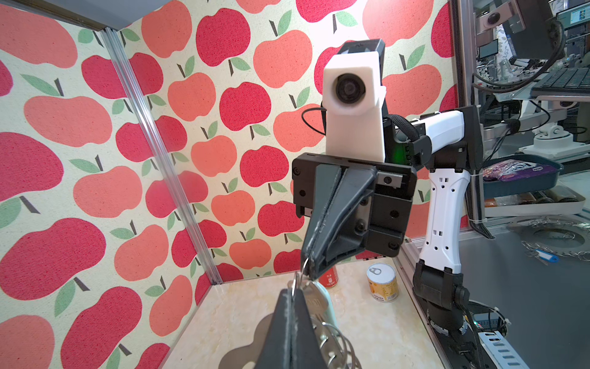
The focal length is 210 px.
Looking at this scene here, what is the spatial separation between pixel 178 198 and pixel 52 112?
409mm

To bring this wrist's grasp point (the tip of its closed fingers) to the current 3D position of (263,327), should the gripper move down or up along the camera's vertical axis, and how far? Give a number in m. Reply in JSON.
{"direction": "down", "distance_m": 0.325}

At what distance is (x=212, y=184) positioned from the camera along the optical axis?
81.5 centimetres

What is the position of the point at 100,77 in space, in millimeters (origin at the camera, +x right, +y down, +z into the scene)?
(-615, -311, 664)

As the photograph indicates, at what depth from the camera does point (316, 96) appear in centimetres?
66.7

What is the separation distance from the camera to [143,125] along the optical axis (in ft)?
2.493

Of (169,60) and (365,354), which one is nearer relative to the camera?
(365,354)

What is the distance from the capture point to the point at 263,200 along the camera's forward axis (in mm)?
799

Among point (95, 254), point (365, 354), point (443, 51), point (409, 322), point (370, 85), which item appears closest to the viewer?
point (370, 85)

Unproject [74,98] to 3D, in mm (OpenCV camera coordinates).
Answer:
(-617, -221, 587)

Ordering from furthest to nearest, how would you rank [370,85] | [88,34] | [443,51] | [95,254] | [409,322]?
[88,34]
[443,51]
[95,254]
[409,322]
[370,85]

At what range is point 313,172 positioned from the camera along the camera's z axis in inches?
7.30

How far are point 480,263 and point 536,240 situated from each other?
0.579ft

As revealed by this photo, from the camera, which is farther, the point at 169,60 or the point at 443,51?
the point at 169,60

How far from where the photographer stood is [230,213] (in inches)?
32.99

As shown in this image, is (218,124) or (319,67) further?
(218,124)

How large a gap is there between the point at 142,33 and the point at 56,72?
0.901ft

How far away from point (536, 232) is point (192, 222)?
1.164 metres

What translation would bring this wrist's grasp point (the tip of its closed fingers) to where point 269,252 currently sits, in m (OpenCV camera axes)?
(-0.091, 0.228, 0.766)

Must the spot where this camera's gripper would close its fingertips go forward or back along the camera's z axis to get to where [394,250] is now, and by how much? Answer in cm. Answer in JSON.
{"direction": "forward", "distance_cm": 5.4}

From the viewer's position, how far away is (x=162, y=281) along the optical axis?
699 mm

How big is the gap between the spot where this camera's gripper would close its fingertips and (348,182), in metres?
0.087

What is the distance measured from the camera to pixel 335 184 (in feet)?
0.521

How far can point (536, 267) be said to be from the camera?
520 mm

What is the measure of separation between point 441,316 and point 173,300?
787 mm

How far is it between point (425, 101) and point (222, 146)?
0.688 metres

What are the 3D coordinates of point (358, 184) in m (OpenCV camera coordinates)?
(0.048, 0.003, 0.149)
